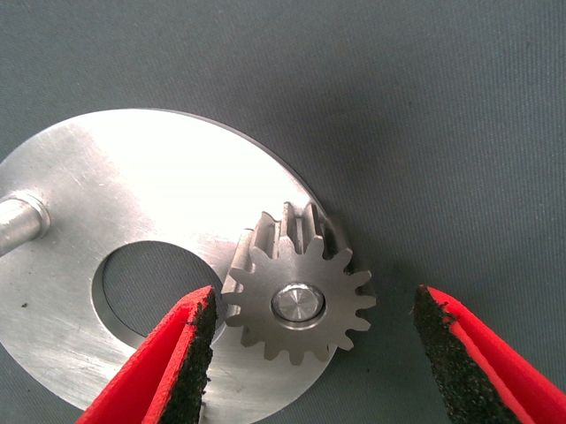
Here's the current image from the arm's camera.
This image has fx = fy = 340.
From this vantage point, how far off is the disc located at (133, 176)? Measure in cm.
10.3 cm
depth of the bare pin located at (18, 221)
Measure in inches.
3.9 in
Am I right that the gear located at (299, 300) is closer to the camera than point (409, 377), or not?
yes
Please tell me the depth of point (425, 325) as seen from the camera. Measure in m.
0.092 m
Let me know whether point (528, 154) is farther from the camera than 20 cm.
no
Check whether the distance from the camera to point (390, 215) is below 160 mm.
yes
